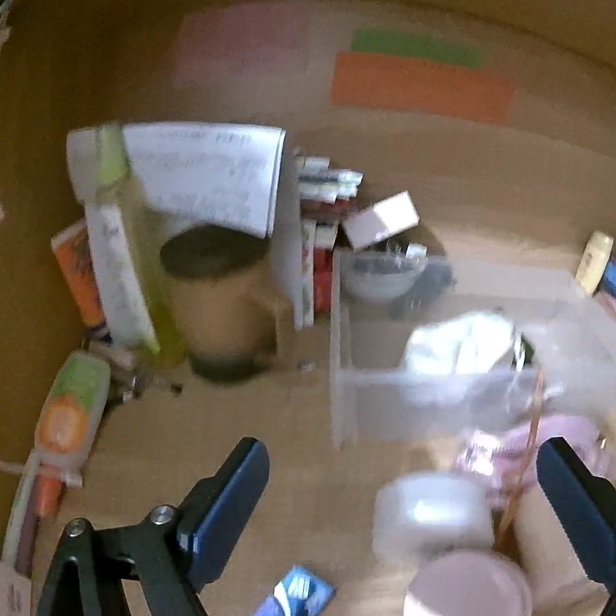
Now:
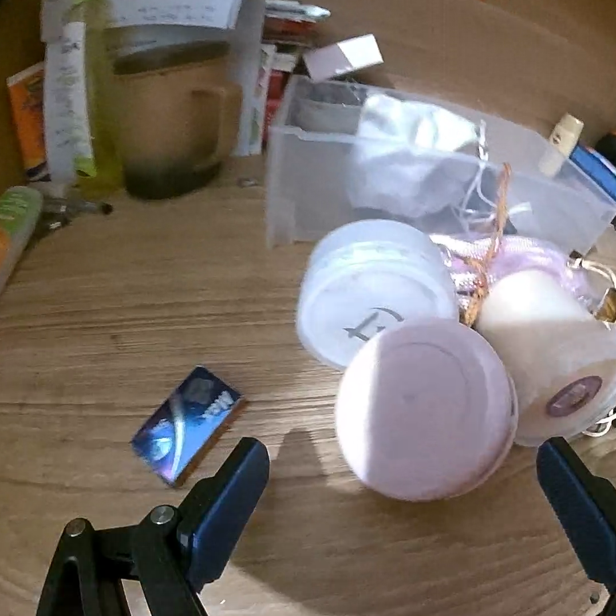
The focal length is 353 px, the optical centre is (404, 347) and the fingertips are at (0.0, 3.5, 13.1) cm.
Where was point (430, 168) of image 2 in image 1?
[472, 380]
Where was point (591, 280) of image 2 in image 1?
[614, 459]
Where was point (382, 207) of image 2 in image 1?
[433, 406]
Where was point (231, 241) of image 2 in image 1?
[300, 439]
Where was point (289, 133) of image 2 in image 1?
[351, 379]
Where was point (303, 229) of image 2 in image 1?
[365, 435]
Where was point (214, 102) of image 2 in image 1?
[268, 310]
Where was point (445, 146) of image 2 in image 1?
[484, 363]
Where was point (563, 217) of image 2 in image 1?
[593, 389]
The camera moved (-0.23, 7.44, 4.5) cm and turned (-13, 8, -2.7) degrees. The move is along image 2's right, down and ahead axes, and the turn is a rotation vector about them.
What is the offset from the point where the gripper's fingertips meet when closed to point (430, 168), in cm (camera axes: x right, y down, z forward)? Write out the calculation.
Same point in image 1: (472, 380)
Lens distortion: too large to triangulate
Depth ≈ 17.9 cm
Right of the camera ≈ 1.4 cm
Down from the camera ≈ -10.0 cm
From the fingertips = (right, down, depth) - fingertips = (1.4, -10.0, 17.9) - (0.0, 3.5, 13.1) = (1.4, -13.5, 4.8) cm
If I closed now, would that point be between the fingertips? no
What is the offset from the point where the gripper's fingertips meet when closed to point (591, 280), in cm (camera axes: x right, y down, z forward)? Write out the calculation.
Same point in image 1: (614, 459)
Lens distortion: too large to triangulate
Depth ≈ 19.7 cm
Right of the camera ≈ 11.7 cm
Down from the camera ≈ -4.2 cm
From the fingertips = (right, down, depth) - fingertips = (11.7, -4.2, 19.7) - (0.0, 3.5, 13.1) = (11.7, -7.7, 6.6) cm
If I closed now, would that point be between the fingertips? no
